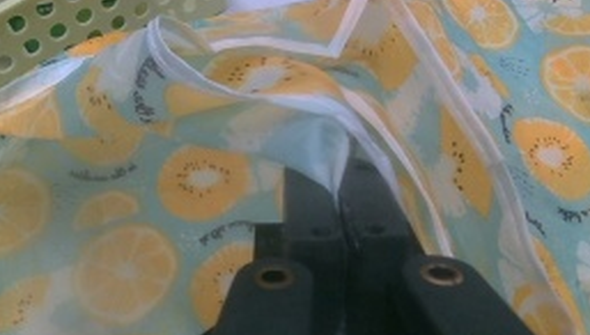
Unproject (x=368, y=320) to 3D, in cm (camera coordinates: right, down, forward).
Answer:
(1.2, 2.5, 8.1)

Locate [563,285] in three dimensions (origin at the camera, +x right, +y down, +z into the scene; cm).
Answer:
(11.5, 5.1, 21.7)

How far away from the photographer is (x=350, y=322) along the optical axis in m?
0.082

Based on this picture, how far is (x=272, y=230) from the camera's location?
9.3cm

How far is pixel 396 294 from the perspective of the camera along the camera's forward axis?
0.242ft

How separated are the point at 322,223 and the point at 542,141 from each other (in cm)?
20.4

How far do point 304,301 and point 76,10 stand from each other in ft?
0.734

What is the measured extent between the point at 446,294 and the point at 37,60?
23.8cm

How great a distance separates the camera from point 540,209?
0.767 ft

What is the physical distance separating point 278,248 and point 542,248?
7.05 inches

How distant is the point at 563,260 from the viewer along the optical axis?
222mm

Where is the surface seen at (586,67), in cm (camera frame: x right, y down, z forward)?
(16.1, -5.5, 27.8)

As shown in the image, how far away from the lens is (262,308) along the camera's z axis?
64 mm

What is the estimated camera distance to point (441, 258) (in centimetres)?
7.6

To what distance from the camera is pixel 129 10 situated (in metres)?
0.260

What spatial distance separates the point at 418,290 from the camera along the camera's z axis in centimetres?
6.9
